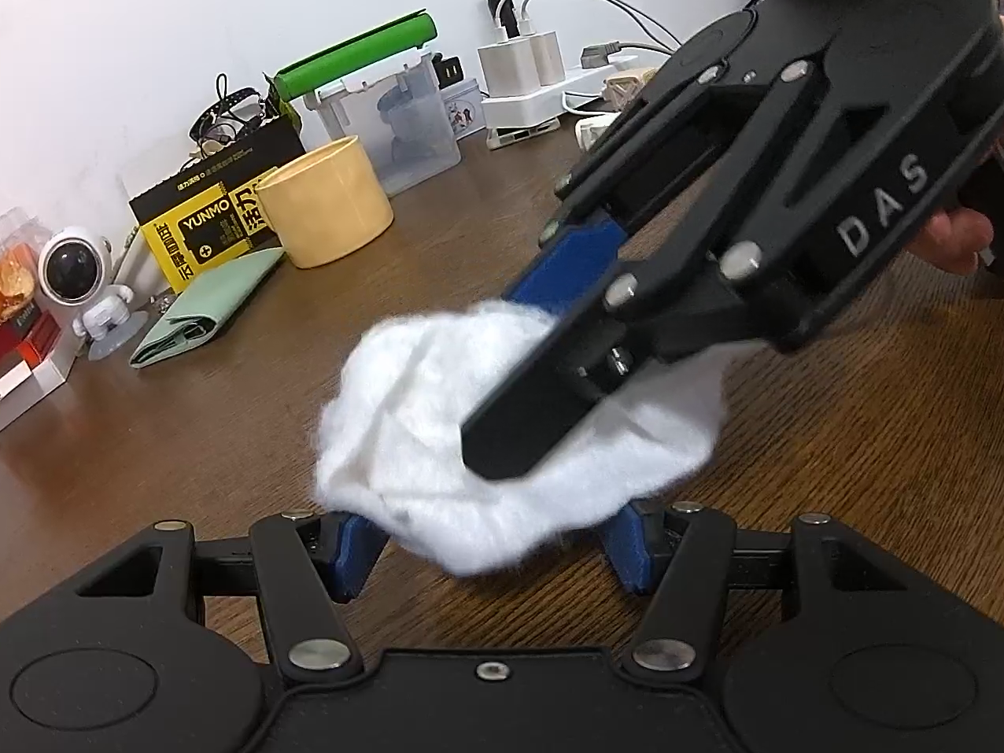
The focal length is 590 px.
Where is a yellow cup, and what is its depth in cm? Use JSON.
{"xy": [323, 201], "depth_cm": 42.5}
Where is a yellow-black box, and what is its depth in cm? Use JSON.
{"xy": [201, 219], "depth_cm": 54.7}
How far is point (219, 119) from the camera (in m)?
0.573
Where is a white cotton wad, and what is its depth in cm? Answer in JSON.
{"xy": [389, 436], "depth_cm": 12.6}
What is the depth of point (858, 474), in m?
0.144
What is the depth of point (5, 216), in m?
0.462
